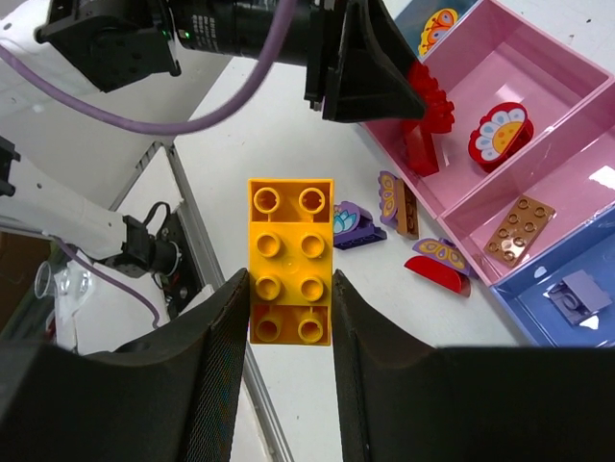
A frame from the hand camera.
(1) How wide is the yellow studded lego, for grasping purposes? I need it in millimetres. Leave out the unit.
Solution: 29
